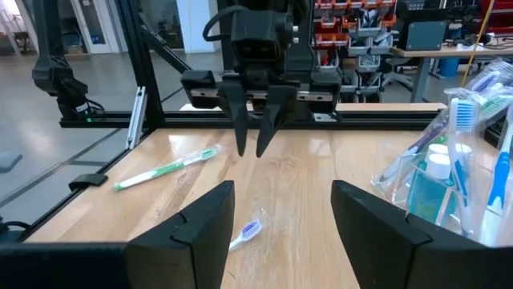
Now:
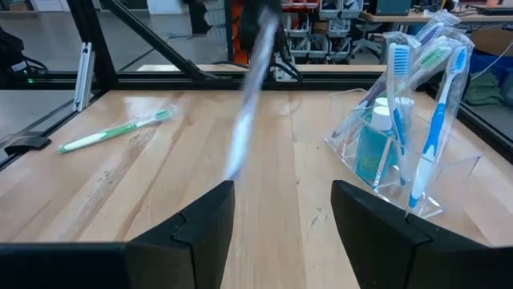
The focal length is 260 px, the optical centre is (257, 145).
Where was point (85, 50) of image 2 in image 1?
[139, 94]
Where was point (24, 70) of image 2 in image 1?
[85, 110]
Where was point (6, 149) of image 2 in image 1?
[70, 185]
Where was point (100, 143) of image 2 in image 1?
[151, 181]
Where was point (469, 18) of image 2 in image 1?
[508, 51]
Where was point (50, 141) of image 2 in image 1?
[106, 178]
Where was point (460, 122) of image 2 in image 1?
out of view
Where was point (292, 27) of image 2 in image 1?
[321, 64]
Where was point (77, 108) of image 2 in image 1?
[129, 146]
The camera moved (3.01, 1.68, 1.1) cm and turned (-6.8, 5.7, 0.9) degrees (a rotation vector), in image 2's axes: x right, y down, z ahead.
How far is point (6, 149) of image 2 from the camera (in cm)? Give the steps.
Same point in image 1: (70, 185)
Lens distortion: small
With the camera's turn undone = (70, 185) rotated by (6.8, -5.7, -0.9) degrees = (31, 159)
Disparity in x = 31 − 6 = 25 px
Pixels from centre = 31 − 257 = -226 px
Depth = (focal length × move right − pixels from centre × move ahead) / disparity = (260 × 3.01 − (-226) × 1.1) / 25 = (782.6 − (-248.6)) / 25 = 1031.2 / 25 = 41.2 cm
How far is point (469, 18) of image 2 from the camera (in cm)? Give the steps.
Same point in image 1: (508, 51)
Lens distortion: small
With the camera's turn undone = (508, 51) rotated by (6.8, -5.7, -0.9) degrees = (471, 21)
Disparity in y = 21 − 18 = 3 px, too small to triangulate
Depth by eye ≈ 181.1 cm
